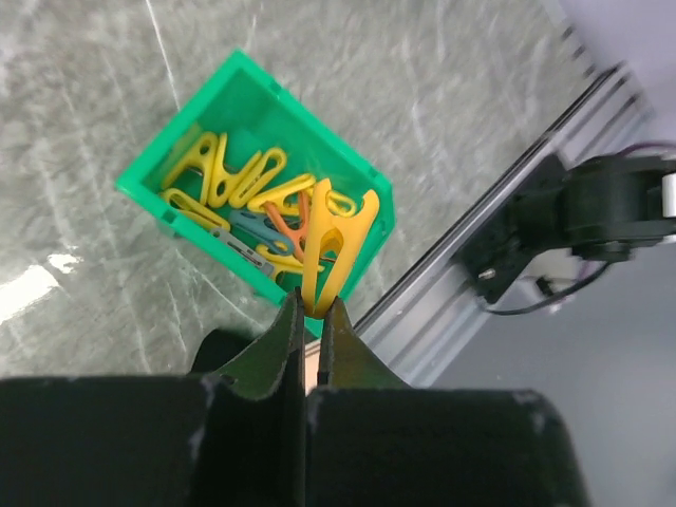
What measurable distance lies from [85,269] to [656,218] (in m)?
0.43

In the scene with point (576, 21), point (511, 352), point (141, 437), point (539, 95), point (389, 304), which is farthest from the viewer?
point (576, 21)

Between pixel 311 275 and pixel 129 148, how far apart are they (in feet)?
0.79

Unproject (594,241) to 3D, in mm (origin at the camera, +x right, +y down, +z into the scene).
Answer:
(213, -12, 339)

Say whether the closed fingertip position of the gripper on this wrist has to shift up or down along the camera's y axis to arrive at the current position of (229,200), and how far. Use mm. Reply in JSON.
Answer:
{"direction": "up", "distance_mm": 62}

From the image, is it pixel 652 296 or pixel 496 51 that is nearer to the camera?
pixel 496 51

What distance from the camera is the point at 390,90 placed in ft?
1.33

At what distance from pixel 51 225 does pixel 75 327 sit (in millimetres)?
74

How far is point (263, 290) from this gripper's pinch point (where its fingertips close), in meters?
0.12

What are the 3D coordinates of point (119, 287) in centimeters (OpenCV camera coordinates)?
(-16.0, 2.3, 30.4)

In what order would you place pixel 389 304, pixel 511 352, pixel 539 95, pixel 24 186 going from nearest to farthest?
pixel 24 186 → pixel 389 304 → pixel 511 352 → pixel 539 95

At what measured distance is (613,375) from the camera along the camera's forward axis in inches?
19.76

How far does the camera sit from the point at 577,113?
0.51 meters

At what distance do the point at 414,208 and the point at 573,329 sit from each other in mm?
251

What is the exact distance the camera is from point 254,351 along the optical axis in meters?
0.09

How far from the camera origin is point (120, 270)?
0.999ft

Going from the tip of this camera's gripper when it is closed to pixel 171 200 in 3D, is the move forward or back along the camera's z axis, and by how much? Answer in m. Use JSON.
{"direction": "forward", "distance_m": 0.151}

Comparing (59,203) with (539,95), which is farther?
(539,95)

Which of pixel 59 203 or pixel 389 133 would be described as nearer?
pixel 59 203

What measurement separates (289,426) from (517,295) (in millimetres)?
442

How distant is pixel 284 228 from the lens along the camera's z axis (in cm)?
32.3

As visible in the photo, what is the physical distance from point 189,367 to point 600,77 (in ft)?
1.99

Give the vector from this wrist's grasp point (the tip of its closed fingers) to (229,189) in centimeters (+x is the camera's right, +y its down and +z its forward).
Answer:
(-7.7, -6.9, 17.2)

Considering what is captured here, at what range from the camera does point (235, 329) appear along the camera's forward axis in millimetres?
334

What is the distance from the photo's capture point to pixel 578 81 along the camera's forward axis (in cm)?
52.0

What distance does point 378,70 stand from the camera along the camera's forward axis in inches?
15.86

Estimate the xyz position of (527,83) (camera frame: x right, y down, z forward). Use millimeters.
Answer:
(225, -203, 483)
